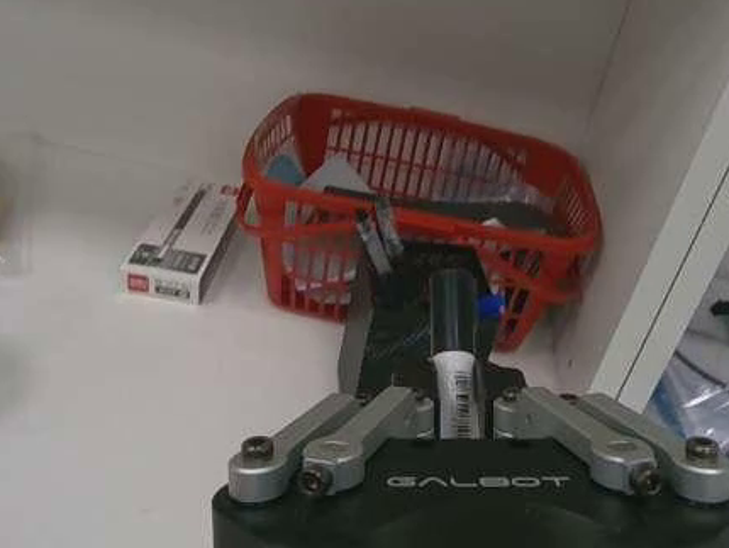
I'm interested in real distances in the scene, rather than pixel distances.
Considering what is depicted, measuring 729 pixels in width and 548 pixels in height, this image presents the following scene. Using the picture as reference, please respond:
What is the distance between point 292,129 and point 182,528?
31.3 centimetres

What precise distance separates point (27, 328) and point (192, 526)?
0.189 meters

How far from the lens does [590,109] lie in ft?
1.768

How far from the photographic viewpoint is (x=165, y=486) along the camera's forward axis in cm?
37.4

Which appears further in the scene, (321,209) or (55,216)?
(55,216)

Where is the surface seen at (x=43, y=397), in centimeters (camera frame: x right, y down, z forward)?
(-18.8, 7.2, 41.1)

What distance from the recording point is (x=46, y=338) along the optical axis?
449mm

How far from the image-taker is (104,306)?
0.482m

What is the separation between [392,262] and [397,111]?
0.210 meters

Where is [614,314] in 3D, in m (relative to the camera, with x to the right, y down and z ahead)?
(0.150, 0.024, 0.386)

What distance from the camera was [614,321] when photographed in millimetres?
384

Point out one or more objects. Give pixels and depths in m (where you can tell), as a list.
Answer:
- dark cup [406, 328]: 0.355 m
- black pen [451, 352]
- red basket [297, 180]

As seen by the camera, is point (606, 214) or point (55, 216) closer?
point (606, 214)

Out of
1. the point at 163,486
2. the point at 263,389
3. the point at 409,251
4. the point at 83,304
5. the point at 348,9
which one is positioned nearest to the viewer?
the point at 163,486

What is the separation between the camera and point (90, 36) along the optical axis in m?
0.583

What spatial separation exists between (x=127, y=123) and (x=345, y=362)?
346mm

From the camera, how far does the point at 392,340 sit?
360 mm

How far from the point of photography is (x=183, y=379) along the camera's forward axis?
1.437ft
